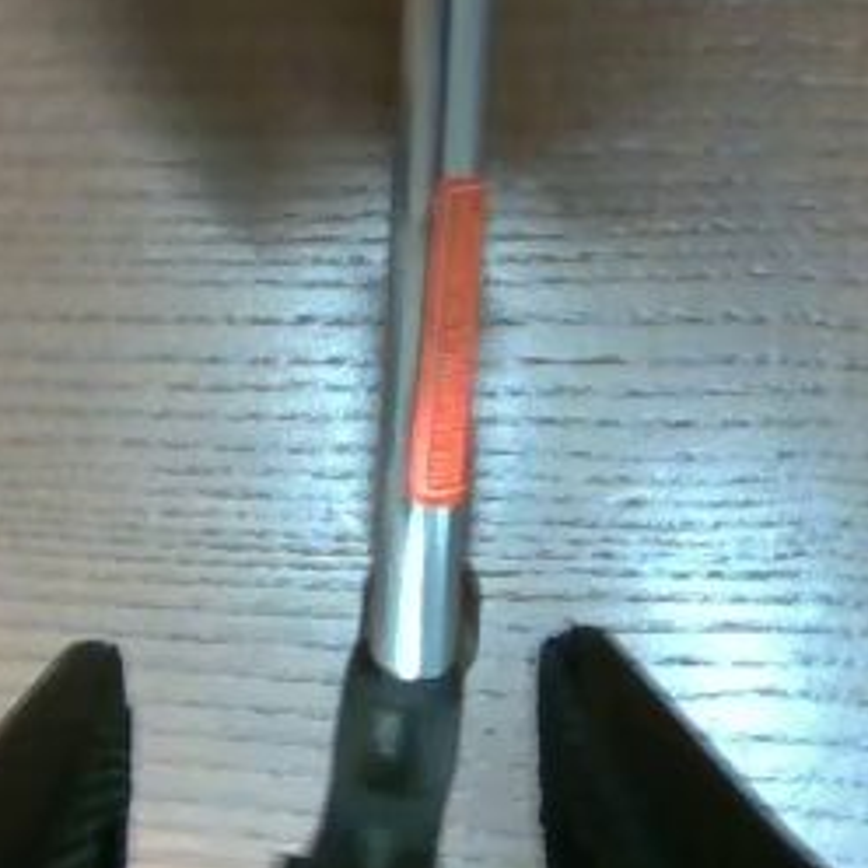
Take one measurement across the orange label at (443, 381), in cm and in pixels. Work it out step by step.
True size: about 3.5 cm
Edges: (436, 506), (455, 181)
Apparent size = sqrt((455 - 436)^2 + (506 - 181)^2) = 326 px
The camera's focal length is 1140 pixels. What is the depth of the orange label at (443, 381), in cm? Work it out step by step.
Depth = focal length * true size / apparent size = 1140 * 3.5 / 326 = 12.2 cm
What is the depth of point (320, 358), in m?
0.15
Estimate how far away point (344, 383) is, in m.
0.15
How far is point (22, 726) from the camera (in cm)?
7.5
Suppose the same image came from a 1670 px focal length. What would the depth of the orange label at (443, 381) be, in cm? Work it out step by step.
Depth = focal length * true size / apparent size = 1670 * 3.5 / 326 = 17.9 cm
